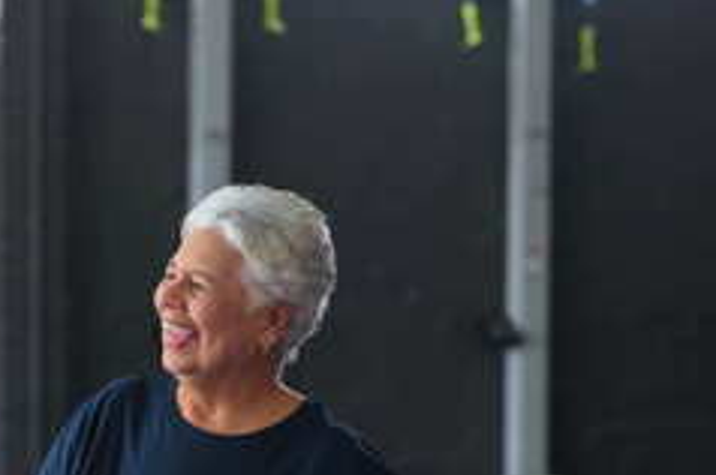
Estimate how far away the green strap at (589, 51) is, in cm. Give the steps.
Edge pixels: (588, 23), (588, 73)
Physical span: about 16.9 cm
Apparent span = 73 - 23 = 50 px
Focal length: about 2290 px
Depth = focal length * physical span / apparent span = 2290 * 16.9 / 50 = 774.0 cm
